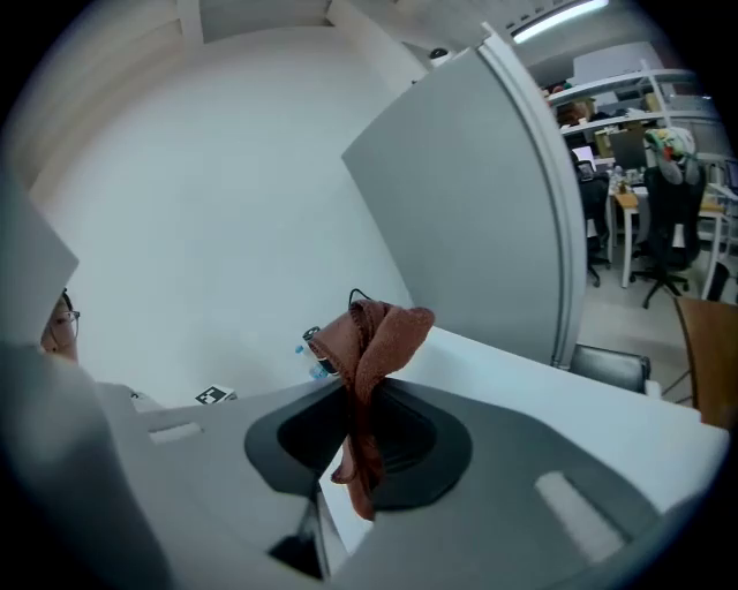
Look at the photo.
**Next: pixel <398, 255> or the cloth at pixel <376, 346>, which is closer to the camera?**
the cloth at pixel <376, 346>

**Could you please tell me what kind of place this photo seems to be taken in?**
It appears to be an indoor office or lab workspace, with desks, chairs and shelves in the background.

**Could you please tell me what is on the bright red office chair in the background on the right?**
The office chair there is black, not red; something white and green is draped over it.

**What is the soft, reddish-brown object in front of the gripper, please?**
It appears to be a piece of cloth, perhaps a small towel.

